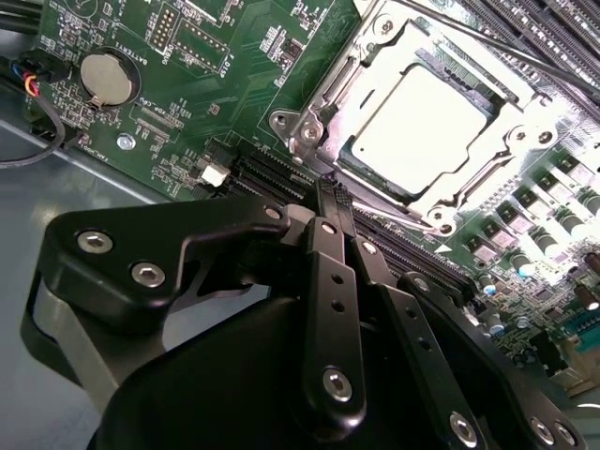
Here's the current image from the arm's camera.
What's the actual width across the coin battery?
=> I'd put it at 2.4 centimeters.
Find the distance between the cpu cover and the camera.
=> Estimated at 13.9 centimeters.
